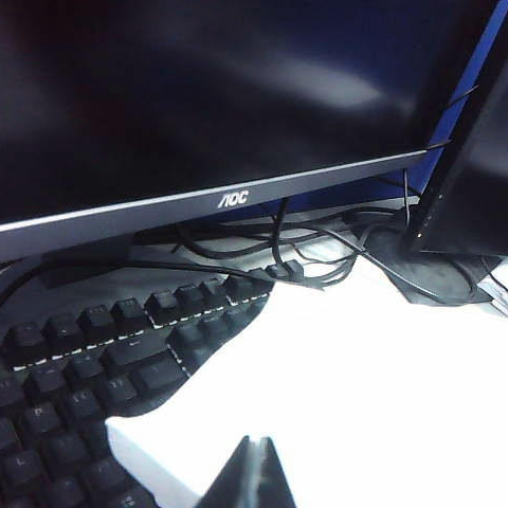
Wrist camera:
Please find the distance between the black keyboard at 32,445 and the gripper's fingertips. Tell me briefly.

It measures 0.177 meters.

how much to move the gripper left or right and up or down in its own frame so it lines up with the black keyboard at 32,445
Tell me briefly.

Move 0.115 meters to the left and 0.104 meters down.

